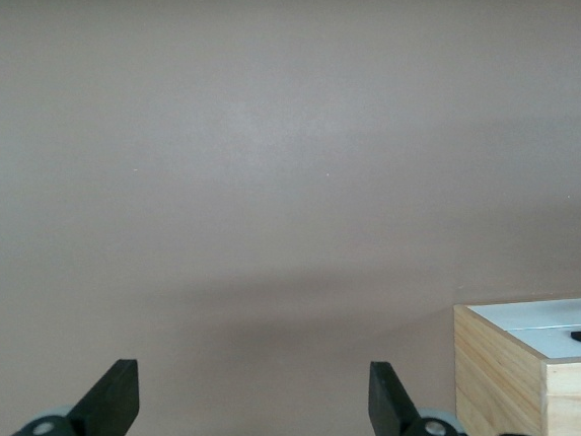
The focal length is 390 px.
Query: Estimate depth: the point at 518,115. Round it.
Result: I'd estimate 57 cm.
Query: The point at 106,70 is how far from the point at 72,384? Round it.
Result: Around 46 cm.
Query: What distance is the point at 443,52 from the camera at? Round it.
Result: The point at 443,52 sits about 56 cm away.
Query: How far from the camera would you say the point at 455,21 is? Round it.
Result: Looks like 55 cm.
